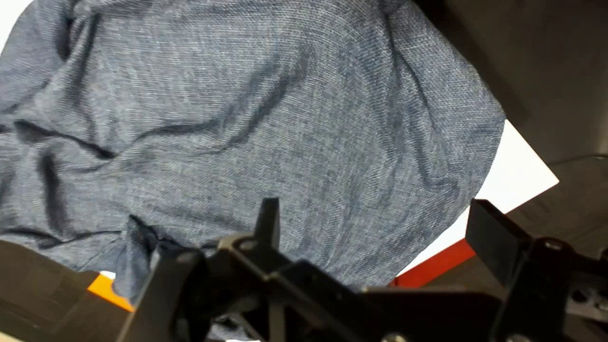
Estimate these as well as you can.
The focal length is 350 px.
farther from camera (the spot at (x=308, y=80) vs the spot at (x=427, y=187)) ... spot at (x=427, y=187)
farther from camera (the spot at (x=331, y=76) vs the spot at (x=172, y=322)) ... spot at (x=331, y=76)
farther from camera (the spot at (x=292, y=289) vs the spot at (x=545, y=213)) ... spot at (x=545, y=213)
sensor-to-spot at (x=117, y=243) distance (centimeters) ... 64.2
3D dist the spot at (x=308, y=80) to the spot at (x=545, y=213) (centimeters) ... 156.6
